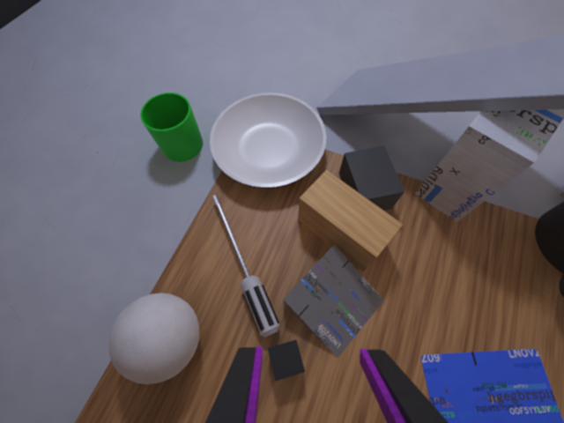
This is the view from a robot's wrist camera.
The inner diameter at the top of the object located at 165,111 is 4.1 cm.
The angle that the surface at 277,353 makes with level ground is 0 degrees.
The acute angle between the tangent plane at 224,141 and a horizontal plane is 43 degrees.
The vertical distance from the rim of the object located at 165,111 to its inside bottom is 4.1 cm.
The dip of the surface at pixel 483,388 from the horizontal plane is 0 degrees.
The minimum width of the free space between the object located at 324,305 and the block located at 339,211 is 0.6 cm.
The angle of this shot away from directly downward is 25 degrees.
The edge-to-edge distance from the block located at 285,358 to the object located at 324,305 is 1.3 cm.
